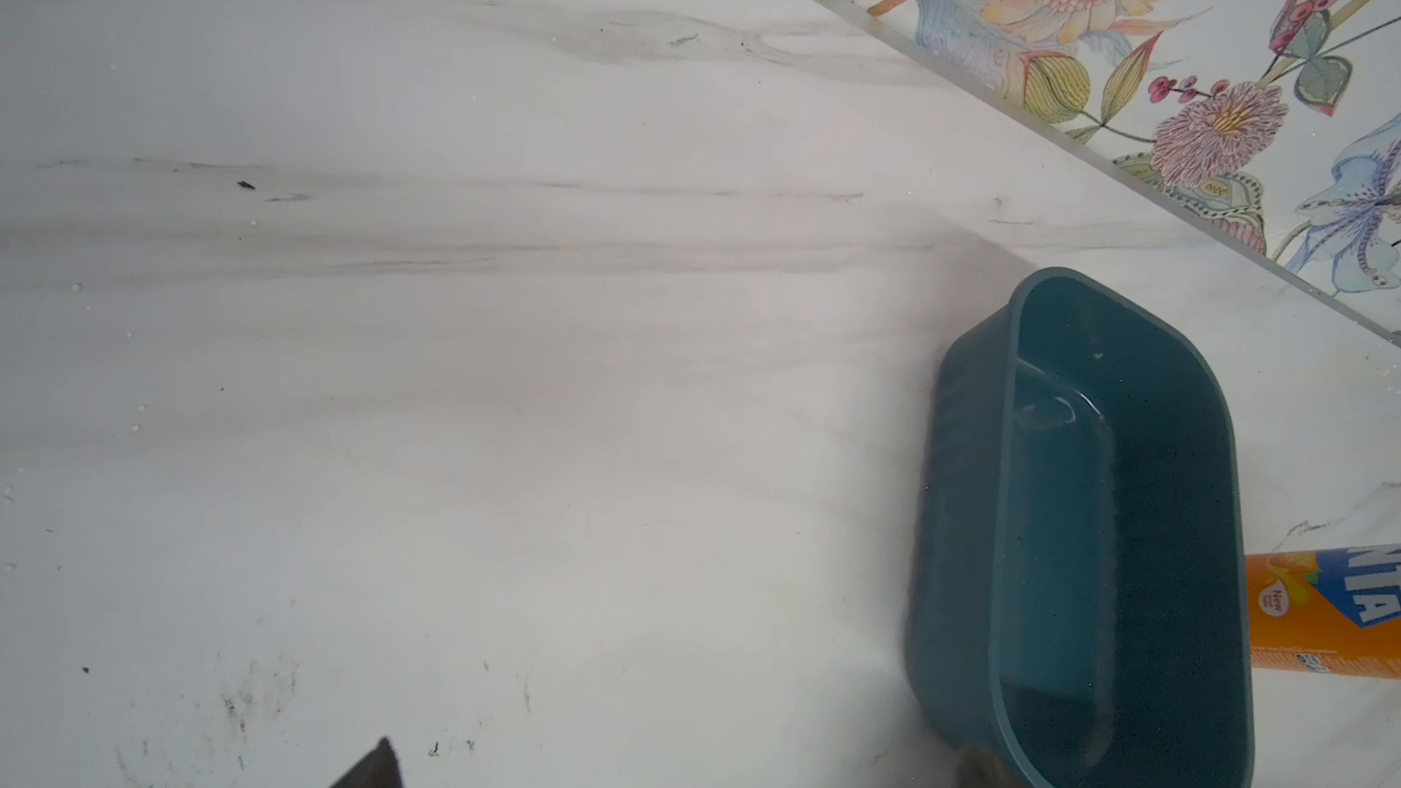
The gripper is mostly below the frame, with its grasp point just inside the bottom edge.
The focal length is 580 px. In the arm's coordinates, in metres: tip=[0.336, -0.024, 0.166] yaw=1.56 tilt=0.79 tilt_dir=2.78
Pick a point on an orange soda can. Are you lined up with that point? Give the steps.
Orange soda can: at (1368, 611)
Where the gripper would land if lowered straight down: (546, 689)
Offset right in the picture: about 0.411 m
Offset up in the picture: about 0.027 m
Picture right, in the arm's axes = (cos(yaw), sin(yaw)) = (cos(1.56), sin(1.56)) = (0.011, 1.000)
Picture up, in the arm's axes = (-sin(yaw), cos(yaw)) = (-1.000, 0.011)
Move = offset right * picture right + offset up * picture up = 0.411 * (0.011, 1.000) + 0.027 * (-1.000, 0.011) = (-0.022, 0.411) m
Target = tip + move = (0.336, -0.024) + (-0.022, 0.411) = (0.314, 0.387) m
Length of the move = sqrt((-0.022)^2 + 0.411^2) = 0.412 m
Lined up (within 0.02 m)? 0.412 >= 0.02, so no
